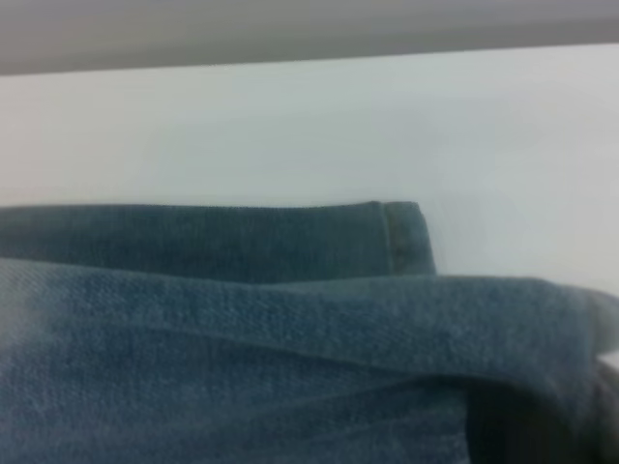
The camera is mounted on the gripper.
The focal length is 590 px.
is the camera less than 40 centimetres away from the stitched hem at (402, 238)
=> yes
What's the camera's distance to the counter at (387, 125)?
=> ~30.3 centimetres
Checking: how far is the surface at (137, 174) from my camera right now?
=> ~30.3 centimetres
What's the camera depth reading for the surface at (562, 73)?
=> ~31.0 centimetres
As seen in the photo, which lies farther from the camera: the surface at (305, 130) or the surface at (328, 427)?
=> the surface at (305, 130)
Length of the straight line joining the stitched hem at (402, 238) and the counter at (387, 125)?
=> ~6.6 centimetres
Give the 3D distance separating the surface at (546, 188) and the surface at (305, 130).
=> ~12.1 centimetres
